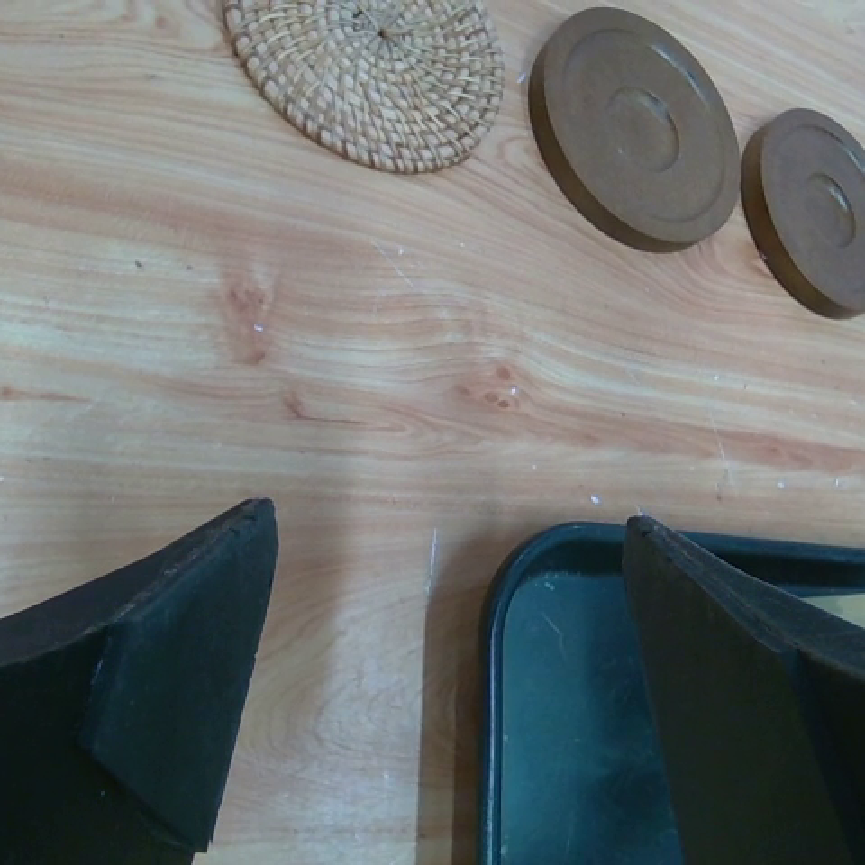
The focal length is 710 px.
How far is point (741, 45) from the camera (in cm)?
36.1
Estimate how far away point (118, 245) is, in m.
0.203
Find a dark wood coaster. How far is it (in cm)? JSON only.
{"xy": [819, 202], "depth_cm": 35.1}
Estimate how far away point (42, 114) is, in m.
0.200
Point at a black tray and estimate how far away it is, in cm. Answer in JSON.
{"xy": [573, 788], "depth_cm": 23.4}
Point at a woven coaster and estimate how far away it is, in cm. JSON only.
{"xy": [393, 81], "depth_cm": 25.1}
